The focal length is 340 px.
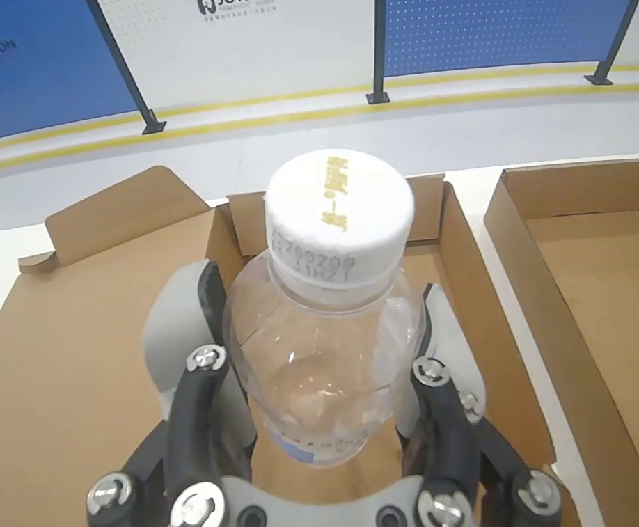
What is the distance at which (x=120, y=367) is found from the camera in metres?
0.245

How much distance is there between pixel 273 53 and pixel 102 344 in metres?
2.172

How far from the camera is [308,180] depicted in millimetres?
84

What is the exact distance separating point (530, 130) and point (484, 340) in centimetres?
201.0

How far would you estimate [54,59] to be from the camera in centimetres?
192.2

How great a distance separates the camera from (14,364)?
294 millimetres

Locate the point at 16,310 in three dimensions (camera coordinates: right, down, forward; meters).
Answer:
(-0.327, 0.049, 0.343)

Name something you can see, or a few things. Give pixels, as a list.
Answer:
- clear plastic bottle [328, 321]

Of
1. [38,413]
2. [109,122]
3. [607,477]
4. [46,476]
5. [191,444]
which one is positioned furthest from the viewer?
[109,122]

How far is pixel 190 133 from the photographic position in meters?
2.149

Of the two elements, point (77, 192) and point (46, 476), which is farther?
point (77, 192)

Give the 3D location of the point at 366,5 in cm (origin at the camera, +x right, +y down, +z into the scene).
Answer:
(25.2, -139.0, 183.2)

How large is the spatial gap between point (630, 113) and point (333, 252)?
2624mm

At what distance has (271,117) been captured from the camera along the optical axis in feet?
7.119

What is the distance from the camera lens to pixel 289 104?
87.45 inches

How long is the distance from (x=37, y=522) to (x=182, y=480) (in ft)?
0.770

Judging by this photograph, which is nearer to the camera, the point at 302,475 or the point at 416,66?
the point at 302,475

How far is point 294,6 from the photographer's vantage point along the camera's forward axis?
5.983 feet
